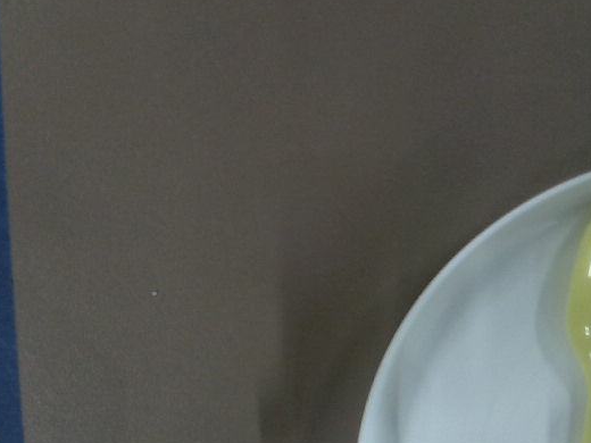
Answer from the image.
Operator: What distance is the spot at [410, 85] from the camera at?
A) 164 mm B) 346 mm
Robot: A)
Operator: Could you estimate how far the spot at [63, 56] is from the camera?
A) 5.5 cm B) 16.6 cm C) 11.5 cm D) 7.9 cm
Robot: B)
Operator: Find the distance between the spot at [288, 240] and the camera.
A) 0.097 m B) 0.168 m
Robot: B)
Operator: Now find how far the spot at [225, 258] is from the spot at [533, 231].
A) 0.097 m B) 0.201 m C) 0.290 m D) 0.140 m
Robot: A)
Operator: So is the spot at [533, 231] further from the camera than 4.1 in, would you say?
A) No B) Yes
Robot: B)
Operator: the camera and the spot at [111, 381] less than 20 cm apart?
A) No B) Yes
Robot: B)
